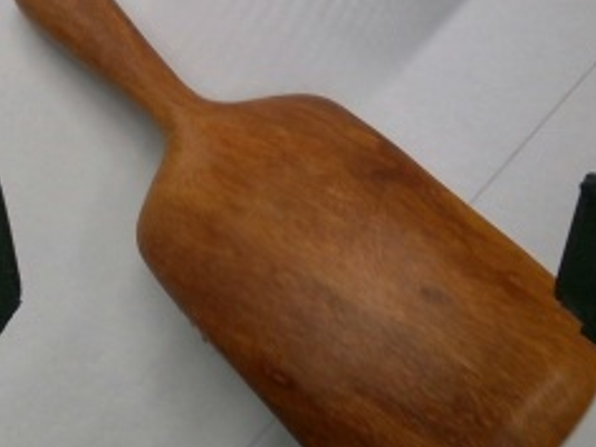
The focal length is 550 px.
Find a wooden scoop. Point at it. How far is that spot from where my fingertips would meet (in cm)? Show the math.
Where the fingertips would meet: at (276, 219), depth: about 10.8 cm
Wooden scoop: at (380, 314), depth: about 14.1 cm
Forward = object depth - fingertip depth = 14.1 - 10.8 = 3.3 cm
Right of the fingertips: about 2.8 cm
Down from the fingertips: about 2.3 cm
Straight-line distance = sqrt(forward^2 + right^2 + down^2) = sqrt(3.3^2 + 2.8^2 + 2.3^2) = 4.9 cm
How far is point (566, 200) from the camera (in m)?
0.206
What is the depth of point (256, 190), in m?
0.156
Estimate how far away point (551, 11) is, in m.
0.228
